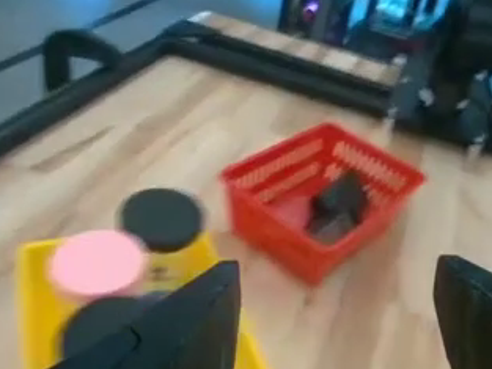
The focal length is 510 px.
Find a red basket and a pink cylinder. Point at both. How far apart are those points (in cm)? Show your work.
Red basket: at (381, 165), depth ≈ 47.2 cm
Pink cylinder: at (98, 263), depth ≈ 24.4 cm
Offset in the image plane ≈ 18.3 cm
Depth offset = 47.2 − 24.4 = 22.8 cm
Straight-line distance = √(offset in the image plane² + depth offset²) = √(18.3² + 22.8²) = 29.2 cm
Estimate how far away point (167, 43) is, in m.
0.673
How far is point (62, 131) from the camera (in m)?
0.500
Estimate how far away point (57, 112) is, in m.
0.512
